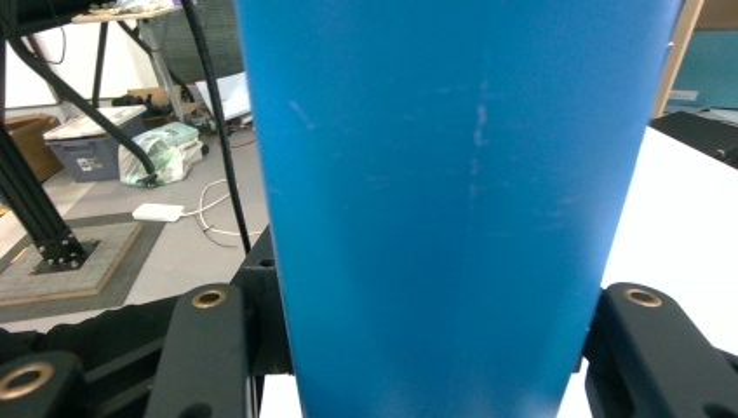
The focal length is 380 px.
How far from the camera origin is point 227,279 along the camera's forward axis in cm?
138.2

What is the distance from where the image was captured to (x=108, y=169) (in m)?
2.168

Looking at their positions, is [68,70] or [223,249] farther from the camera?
[68,70]

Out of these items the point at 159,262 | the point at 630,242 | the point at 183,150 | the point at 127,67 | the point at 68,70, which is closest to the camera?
the point at 630,242

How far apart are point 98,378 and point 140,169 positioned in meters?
2.371

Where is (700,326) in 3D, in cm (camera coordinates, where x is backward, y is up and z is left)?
(-28.0, -8.8, -24.7)

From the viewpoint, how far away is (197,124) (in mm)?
2703

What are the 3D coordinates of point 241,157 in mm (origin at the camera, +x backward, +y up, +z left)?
(-2269, 304, 765)

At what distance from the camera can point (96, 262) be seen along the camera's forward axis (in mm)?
1499

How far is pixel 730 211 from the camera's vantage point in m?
0.394

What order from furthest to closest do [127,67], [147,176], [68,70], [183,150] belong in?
[127,67] → [68,70] → [183,150] → [147,176]

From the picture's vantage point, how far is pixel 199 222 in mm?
1720

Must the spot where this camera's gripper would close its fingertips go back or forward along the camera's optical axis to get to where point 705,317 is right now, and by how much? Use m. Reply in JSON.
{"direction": "forward", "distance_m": 0.173}

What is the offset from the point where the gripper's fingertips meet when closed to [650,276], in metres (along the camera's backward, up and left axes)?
(-0.212, -0.052, -0.235)

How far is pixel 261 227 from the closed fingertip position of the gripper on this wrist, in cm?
160.5

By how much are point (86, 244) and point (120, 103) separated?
194.7 centimetres

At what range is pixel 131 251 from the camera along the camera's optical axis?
1.563m

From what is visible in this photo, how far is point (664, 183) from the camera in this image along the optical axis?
0.448m

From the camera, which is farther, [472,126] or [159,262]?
[159,262]

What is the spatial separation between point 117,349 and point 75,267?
4.630 ft

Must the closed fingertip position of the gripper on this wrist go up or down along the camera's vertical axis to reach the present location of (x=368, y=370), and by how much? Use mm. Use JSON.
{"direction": "down", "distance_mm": 20}

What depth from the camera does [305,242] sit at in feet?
0.170

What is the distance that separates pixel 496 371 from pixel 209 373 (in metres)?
0.045

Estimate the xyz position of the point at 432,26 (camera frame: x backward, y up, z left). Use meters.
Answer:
(-0.037, 0.018, -0.006)

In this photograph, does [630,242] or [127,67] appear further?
[127,67]

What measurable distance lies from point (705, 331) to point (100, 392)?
36.6 cm

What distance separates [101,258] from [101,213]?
43.4 centimetres
